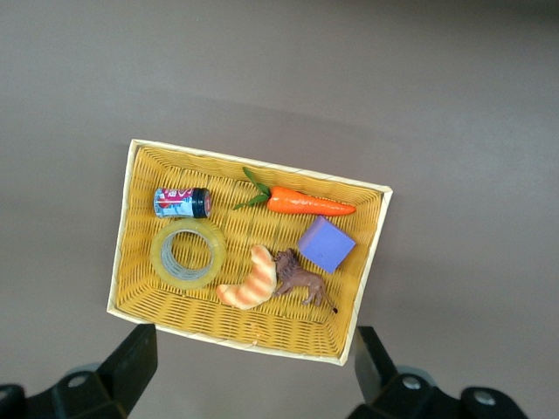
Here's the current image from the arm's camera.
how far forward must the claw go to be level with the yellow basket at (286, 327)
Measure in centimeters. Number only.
38.6
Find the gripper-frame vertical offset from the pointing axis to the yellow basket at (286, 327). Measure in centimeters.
down 18.3
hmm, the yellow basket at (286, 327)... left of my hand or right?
right
